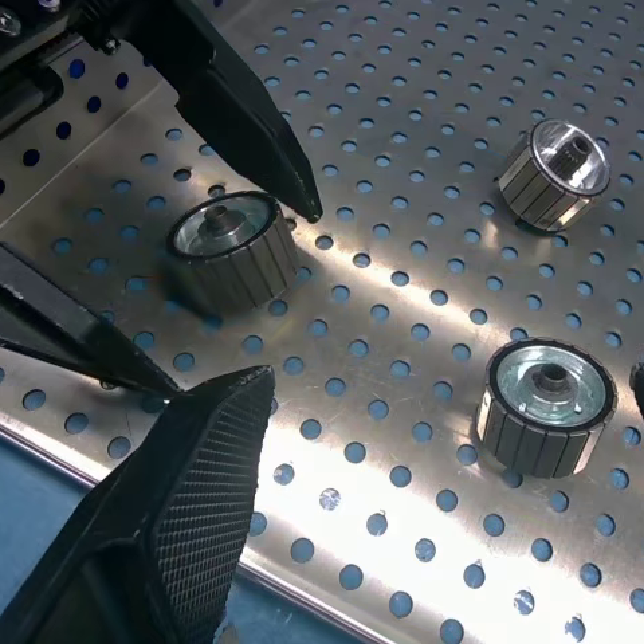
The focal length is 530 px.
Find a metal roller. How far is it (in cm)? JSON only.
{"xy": [550, 399], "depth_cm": 15.2}
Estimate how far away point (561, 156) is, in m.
0.206
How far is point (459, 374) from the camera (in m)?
0.185
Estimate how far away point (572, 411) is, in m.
0.150
